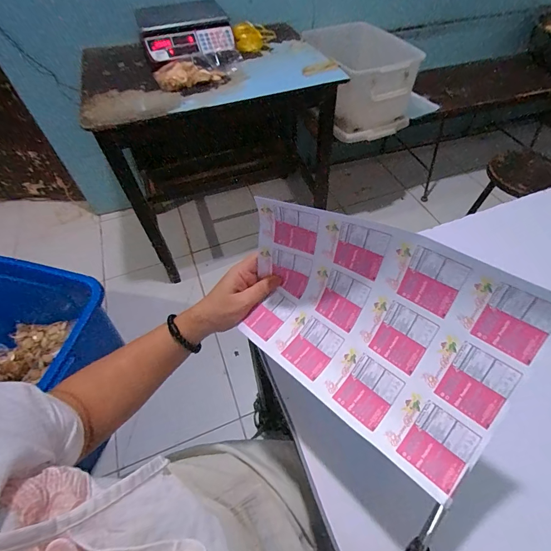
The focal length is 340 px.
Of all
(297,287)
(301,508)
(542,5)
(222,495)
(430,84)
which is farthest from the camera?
(542,5)

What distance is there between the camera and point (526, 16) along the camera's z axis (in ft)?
5.008

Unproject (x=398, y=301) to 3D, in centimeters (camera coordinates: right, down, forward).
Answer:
(12.6, 2.7, 34.1)

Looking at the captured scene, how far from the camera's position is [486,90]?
1.316m

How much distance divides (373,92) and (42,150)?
1.488m

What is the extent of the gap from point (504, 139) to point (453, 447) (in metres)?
1.778

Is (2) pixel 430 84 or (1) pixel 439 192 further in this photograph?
(1) pixel 439 192

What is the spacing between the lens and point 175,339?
0.420m

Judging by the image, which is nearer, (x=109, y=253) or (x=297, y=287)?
(x=297, y=287)

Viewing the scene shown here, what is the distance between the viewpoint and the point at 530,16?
1.523 metres

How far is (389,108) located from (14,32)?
125.9cm

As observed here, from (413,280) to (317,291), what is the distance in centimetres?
11.1

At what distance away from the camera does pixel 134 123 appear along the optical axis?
0.981 meters

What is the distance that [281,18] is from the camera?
1217 millimetres

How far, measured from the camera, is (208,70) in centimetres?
98.7

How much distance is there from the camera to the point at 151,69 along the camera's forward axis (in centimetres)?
105.5

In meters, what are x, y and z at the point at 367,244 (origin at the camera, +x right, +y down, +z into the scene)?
(0.094, -0.032, 0.337)

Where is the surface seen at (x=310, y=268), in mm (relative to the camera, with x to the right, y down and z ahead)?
(41, -9, 391)

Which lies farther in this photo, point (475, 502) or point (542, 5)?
point (542, 5)

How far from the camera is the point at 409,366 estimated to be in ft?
1.094

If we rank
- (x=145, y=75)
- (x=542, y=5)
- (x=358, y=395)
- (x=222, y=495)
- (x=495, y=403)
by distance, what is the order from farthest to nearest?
(x=542, y=5), (x=145, y=75), (x=222, y=495), (x=358, y=395), (x=495, y=403)

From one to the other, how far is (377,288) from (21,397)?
316 mm

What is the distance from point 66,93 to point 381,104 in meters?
1.156
